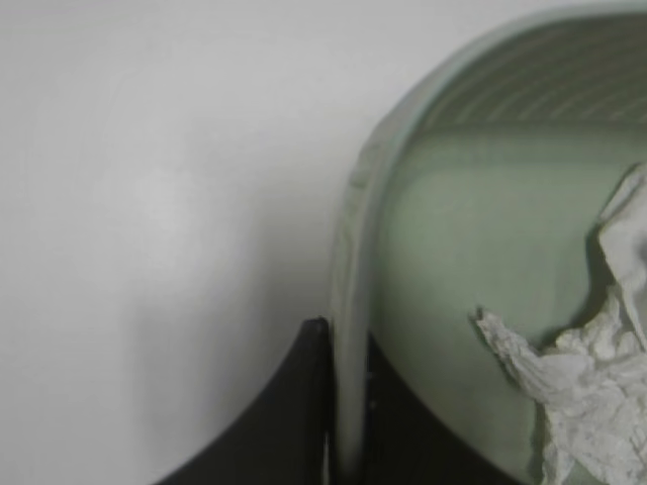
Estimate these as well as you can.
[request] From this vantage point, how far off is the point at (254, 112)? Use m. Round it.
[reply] I'd estimate 0.21 meters.
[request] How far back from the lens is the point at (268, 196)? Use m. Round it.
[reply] 0.21 meters or so.
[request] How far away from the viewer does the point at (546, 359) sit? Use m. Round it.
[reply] The point at (546, 359) sits about 0.18 meters away.
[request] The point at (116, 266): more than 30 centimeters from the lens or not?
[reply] No
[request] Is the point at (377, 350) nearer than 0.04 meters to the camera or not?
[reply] No
